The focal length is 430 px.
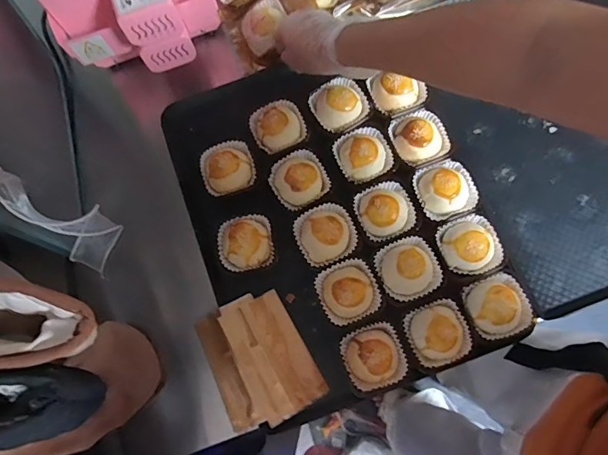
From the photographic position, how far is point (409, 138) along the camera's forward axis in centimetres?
53.5

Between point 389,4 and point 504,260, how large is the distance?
39.8cm

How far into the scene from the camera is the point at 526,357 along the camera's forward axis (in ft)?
1.85

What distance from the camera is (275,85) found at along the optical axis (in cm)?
59.5

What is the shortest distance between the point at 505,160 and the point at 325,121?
0.797 ft

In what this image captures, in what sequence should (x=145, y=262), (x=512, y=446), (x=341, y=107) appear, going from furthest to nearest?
(x=145, y=262) > (x=341, y=107) > (x=512, y=446)

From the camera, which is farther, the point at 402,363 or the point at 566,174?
the point at 566,174

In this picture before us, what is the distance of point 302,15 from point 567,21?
1.000ft

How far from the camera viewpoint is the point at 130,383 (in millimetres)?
502

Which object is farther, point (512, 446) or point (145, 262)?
point (145, 262)

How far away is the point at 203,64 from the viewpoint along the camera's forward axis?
0.69 metres

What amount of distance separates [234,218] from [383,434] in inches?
38.87

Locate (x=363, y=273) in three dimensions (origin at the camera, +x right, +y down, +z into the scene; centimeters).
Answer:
(7.1, 5.5, 51.0)

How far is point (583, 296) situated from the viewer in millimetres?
521

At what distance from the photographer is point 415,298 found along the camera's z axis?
0.50 metres

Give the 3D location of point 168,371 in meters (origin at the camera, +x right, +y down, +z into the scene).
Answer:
(-0.254, 0.272, 0.813)

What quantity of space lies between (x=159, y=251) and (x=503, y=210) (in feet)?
2.11

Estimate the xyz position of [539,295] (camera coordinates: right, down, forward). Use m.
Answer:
(0.287, 0.083, 0.526)

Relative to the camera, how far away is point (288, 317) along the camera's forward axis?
53.3cm

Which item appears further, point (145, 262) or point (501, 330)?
point (145, 262)

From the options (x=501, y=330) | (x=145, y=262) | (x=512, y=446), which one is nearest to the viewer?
(x=512, y=446)

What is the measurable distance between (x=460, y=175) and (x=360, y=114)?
0.492 ft

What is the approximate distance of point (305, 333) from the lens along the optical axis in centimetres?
53.1
